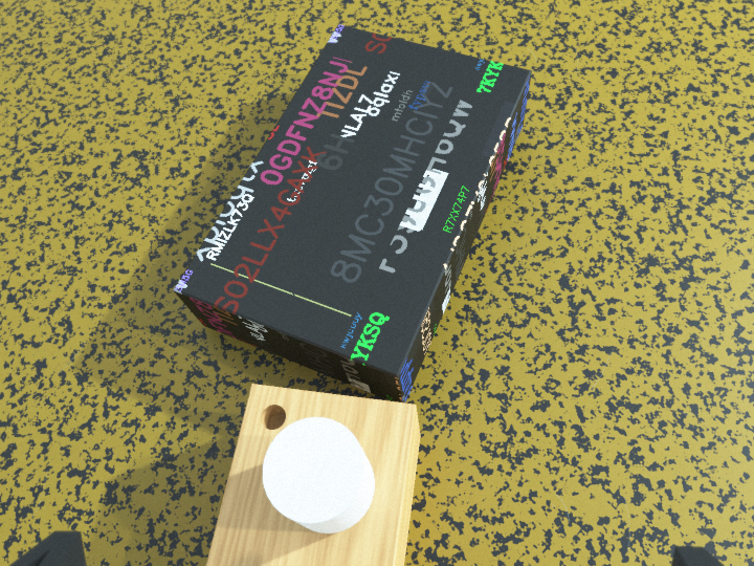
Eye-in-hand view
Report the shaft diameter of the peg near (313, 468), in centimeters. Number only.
3

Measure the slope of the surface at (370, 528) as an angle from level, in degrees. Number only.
0

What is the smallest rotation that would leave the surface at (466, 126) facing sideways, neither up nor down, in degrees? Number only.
90

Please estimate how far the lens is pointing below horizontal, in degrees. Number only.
63

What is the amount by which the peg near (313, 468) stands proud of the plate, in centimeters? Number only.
3

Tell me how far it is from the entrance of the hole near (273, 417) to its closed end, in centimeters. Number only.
1

